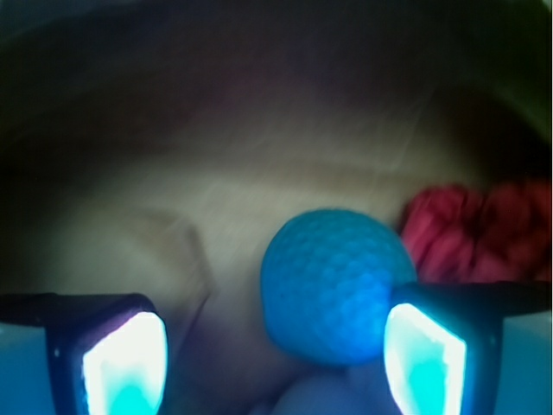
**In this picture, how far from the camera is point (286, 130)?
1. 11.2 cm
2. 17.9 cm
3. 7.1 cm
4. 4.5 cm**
1. 11.2 cm

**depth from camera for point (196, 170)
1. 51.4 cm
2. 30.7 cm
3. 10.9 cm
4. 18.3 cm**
3. 10.9 cm

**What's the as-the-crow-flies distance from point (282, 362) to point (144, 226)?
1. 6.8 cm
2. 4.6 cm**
1. 6.8 cm

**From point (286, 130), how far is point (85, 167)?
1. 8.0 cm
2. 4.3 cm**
1. 8.0 cm

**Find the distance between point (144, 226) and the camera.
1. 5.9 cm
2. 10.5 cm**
2. 10.5 cm

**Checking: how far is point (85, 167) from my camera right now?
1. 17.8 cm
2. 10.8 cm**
2. 10.8 cm

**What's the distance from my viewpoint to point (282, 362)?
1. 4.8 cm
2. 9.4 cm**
2. 9.4 cm

